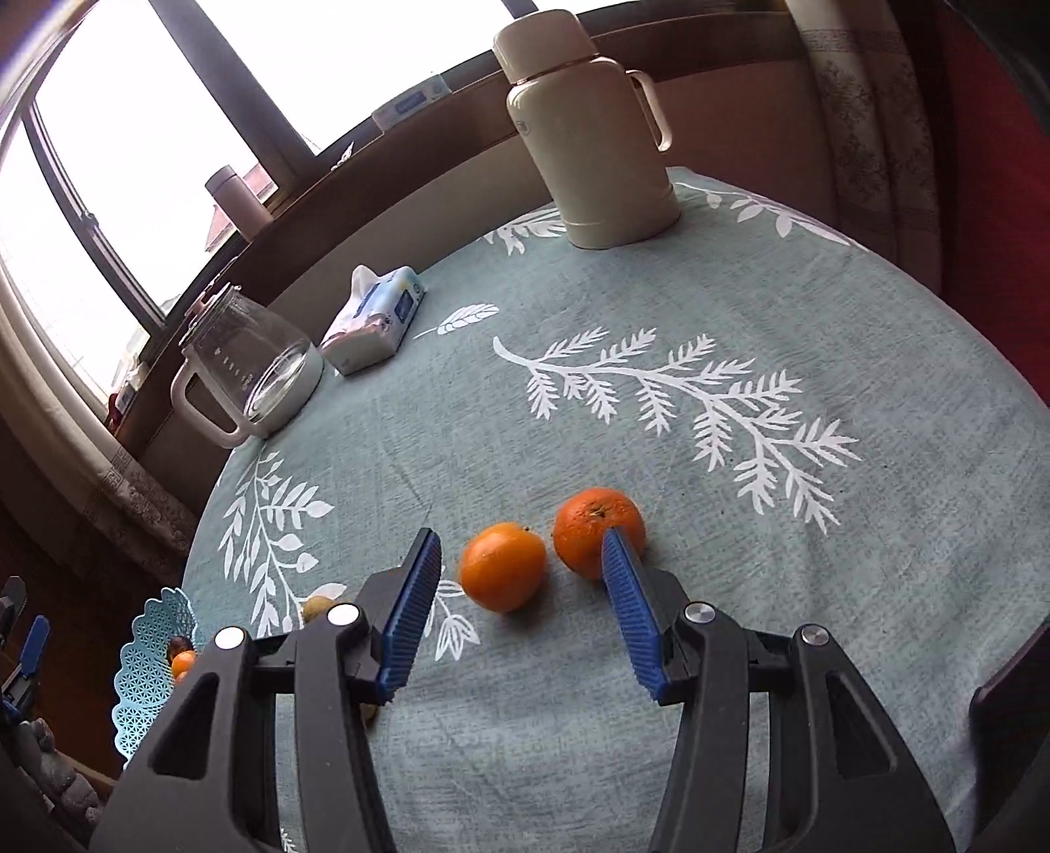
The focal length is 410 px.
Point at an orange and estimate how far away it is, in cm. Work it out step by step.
Pixel: (504, 561)
Endpoints: (465, 548), (539, 585)
Apparent size = sqrt((539 - 465)^2 + (585 - 548)^2) = 83 px
True size: about 3.7 cm
Depth = focal length * true size / apparent size = 410 * 3.7 / 83 = 18.3 cm
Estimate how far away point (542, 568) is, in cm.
17.4
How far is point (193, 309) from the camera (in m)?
0.38
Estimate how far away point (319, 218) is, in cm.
54.7
